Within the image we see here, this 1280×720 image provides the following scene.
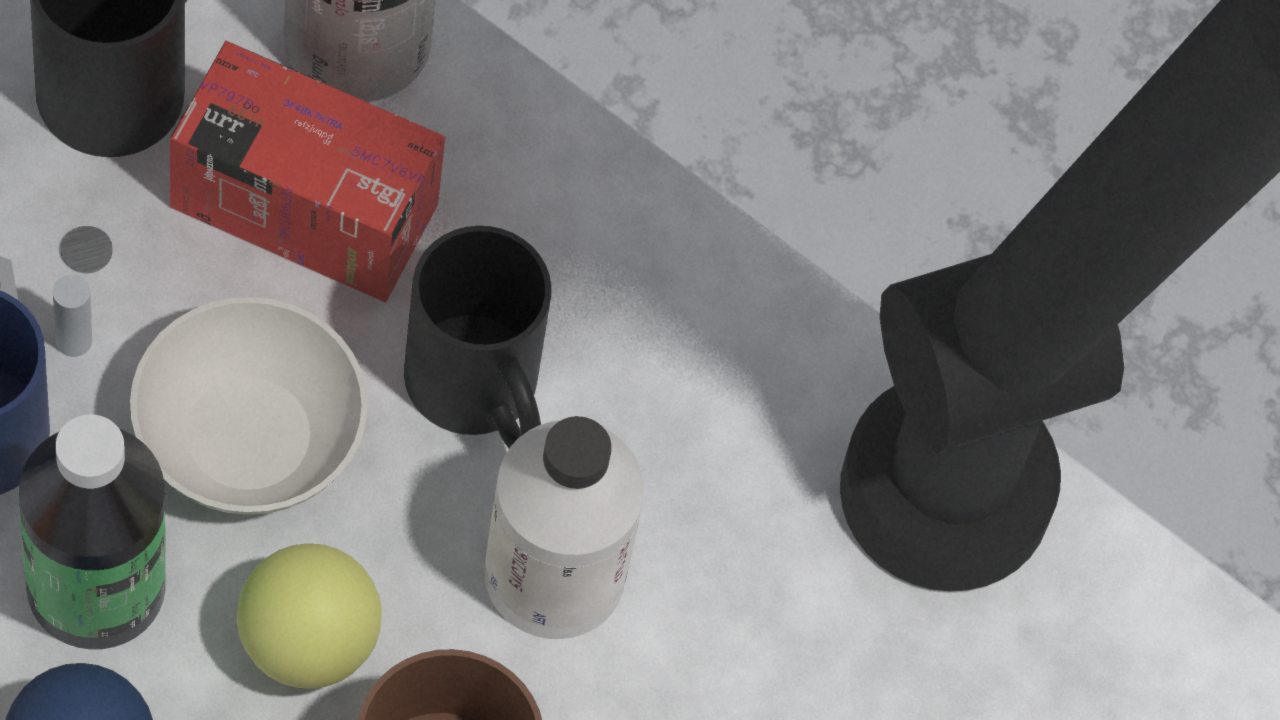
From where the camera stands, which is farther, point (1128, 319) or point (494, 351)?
point (1128, 319)

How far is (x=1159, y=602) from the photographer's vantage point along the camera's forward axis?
2.247 meters

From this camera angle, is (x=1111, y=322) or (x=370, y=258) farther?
(x=370, y=258)

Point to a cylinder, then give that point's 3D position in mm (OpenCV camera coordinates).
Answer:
(72, 315), at (-268, -21, 2211)

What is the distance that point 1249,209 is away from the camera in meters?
3.235

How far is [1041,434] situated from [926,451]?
0.312ft

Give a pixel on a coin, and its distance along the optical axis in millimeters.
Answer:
(86, 249), 2275 millimeters

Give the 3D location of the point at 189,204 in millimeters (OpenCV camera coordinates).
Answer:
(-220, -76, 2278)

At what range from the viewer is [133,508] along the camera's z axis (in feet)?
6.841

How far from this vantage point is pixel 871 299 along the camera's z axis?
3180 millimetres

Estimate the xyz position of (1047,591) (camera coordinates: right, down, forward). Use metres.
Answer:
(0.196, 0.111, 2.244)

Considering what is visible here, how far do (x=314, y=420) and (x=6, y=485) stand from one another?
15.0 cm

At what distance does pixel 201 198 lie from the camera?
2.266 metres

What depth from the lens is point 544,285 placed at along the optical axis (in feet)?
7.175

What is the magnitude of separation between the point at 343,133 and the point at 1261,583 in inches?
42.22

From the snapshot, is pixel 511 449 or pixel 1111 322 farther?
pixel 511 449

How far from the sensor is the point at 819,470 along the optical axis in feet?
7.418

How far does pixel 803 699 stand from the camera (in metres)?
2.209

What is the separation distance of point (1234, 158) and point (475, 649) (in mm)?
609
